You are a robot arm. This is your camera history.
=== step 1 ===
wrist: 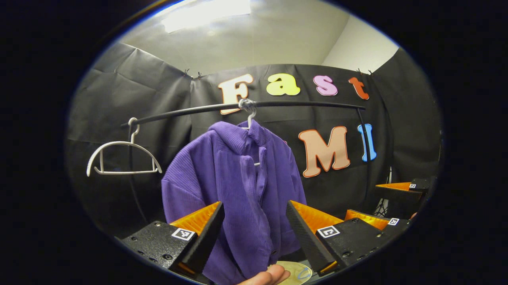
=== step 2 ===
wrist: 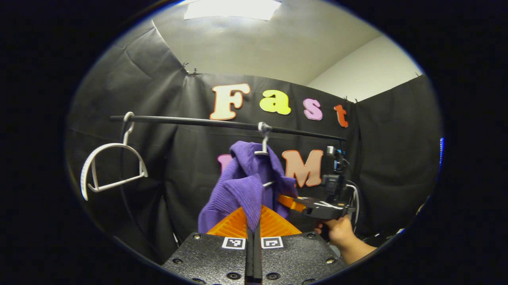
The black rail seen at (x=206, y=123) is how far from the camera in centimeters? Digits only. 27.5
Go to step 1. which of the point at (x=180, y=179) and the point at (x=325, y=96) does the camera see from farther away point at (x=325, y=96)
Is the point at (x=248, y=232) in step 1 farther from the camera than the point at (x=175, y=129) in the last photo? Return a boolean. false
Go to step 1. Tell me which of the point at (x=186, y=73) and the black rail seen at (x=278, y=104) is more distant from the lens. point at (x=186, y=73)
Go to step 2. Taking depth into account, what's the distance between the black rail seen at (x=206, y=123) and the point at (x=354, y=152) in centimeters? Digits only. 115.6
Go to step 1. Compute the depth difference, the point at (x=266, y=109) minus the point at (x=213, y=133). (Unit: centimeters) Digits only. 50.9
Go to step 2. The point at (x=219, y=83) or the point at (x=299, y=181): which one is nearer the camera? point at (x=299, y=181)
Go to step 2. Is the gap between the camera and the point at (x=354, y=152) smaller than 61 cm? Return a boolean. false
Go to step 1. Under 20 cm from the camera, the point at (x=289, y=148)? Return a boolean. false
